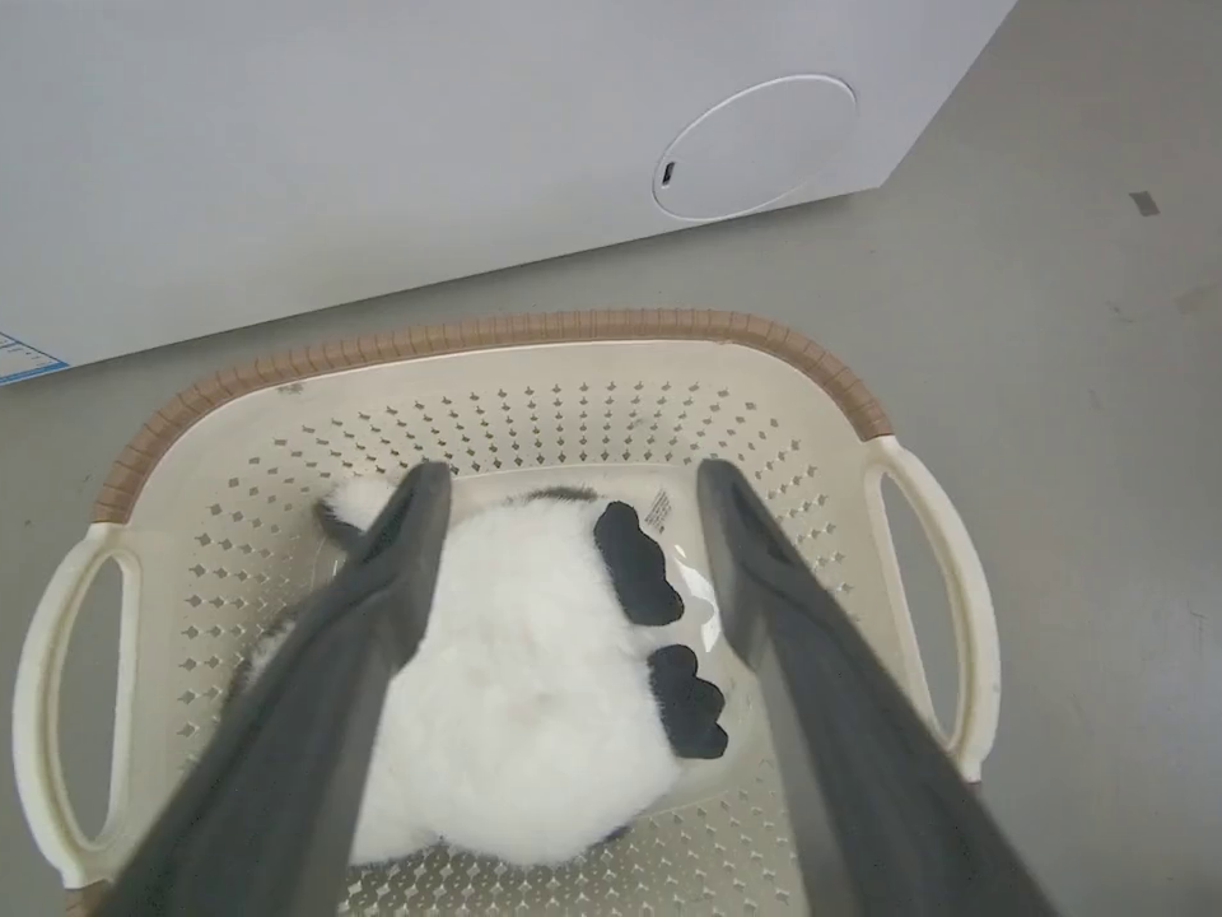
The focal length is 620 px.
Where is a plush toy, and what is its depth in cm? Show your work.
Position in the image: (528, 689)
Edge pixels: (538, 864), (541, 489)
Apparent size = sqrt((541 - 538)^2 + (864 - 489)^2) = 375 px
Actual size ≈ 14.5 cm
Distance = focal length * actual size / apparent size = 620 * 14.5 / 375 = 24.0 cm
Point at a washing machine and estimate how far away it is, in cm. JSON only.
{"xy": [287, 153], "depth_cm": 26.1}
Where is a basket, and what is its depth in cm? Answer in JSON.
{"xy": [541, 330], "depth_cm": 24.6}
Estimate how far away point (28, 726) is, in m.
0.19
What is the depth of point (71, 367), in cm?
37.9
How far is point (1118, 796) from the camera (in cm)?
33.5
